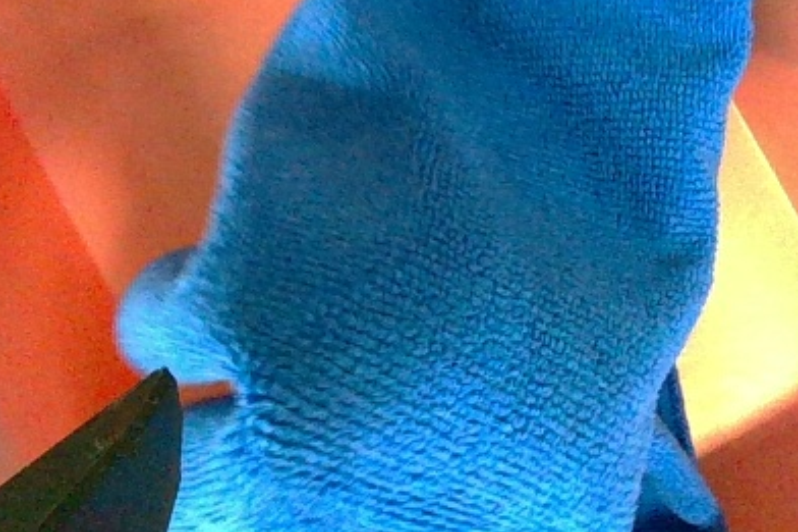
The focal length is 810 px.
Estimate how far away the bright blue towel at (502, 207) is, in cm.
17.4
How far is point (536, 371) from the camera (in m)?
0.152
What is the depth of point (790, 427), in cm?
28.3
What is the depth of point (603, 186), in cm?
18.1
